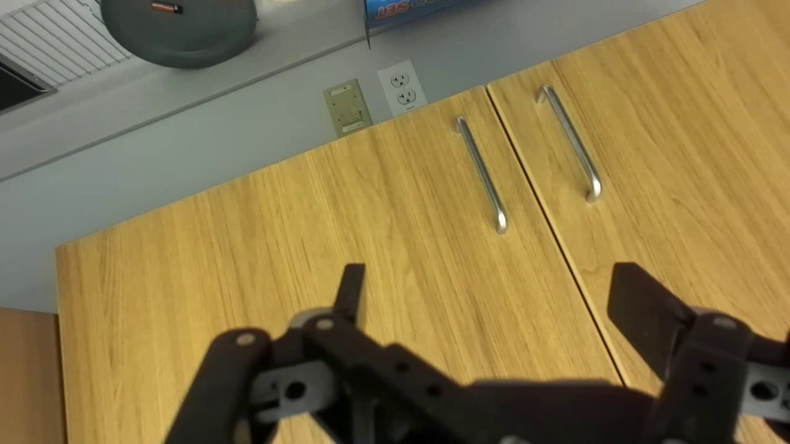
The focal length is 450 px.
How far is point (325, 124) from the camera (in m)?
0.847
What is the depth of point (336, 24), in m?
0.894
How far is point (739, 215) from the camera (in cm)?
35.4
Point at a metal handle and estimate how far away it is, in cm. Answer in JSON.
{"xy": [500, 221], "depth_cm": 36.4}
